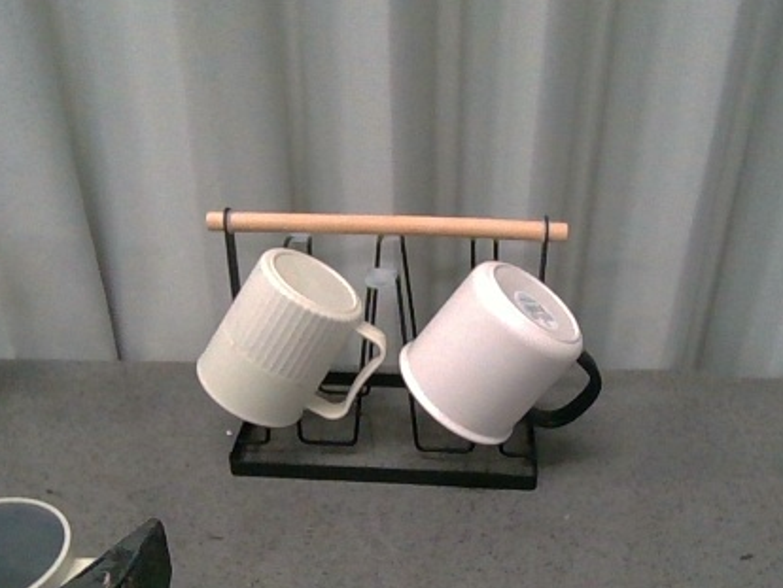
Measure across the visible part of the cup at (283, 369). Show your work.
True size ≈ 11.6 cm
Edge pixels: (251, 423), (341, 276)
Size in pixels = √((341 - 251)² + (423 - 276)²) = 172 px
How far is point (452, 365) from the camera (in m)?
0.469
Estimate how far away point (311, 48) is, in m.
0.581
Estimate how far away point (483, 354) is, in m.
0.459
